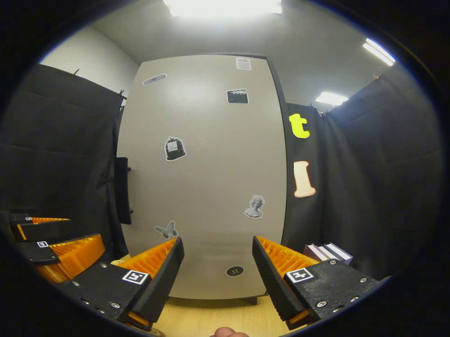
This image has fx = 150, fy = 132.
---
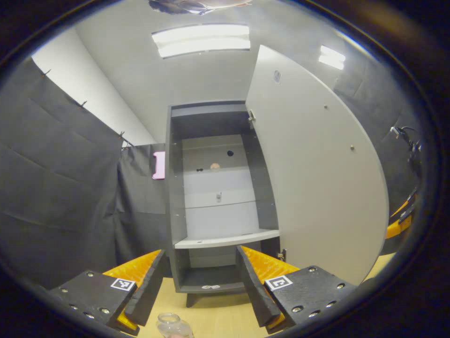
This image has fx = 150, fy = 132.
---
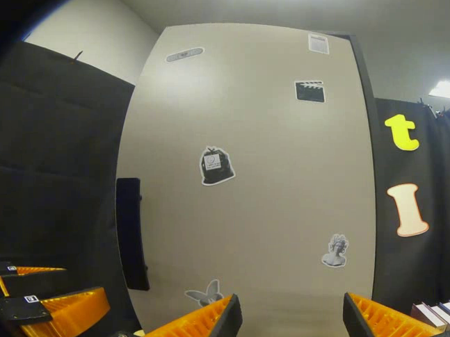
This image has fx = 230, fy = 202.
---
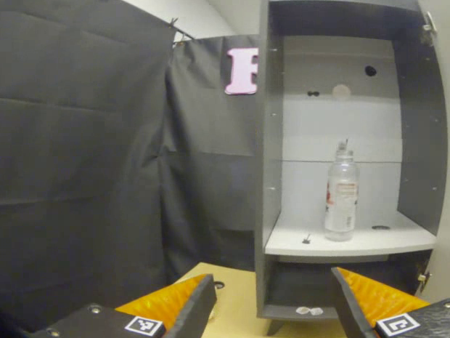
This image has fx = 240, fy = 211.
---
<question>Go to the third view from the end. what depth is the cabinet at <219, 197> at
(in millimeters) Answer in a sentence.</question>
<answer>The distance from the camera to the cabinet at <219, 197> is 742 millimetres.</answer>
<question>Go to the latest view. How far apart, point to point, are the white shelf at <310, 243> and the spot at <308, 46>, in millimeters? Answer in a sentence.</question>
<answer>The direct distance between the white shelf at <310, 243> and the spot at <308, 46> works out to 672 millimetres.</answer>
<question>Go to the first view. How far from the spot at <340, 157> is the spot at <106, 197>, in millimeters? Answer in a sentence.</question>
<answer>The spot at <106, 197> and the spot at <340, 157> sit about 1533 millimetres from each other.</answer>
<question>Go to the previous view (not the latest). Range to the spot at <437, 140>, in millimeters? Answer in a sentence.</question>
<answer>Seen from the camera, the spot at <437, 140> lies at a depth of 789 millimetres.</answer>
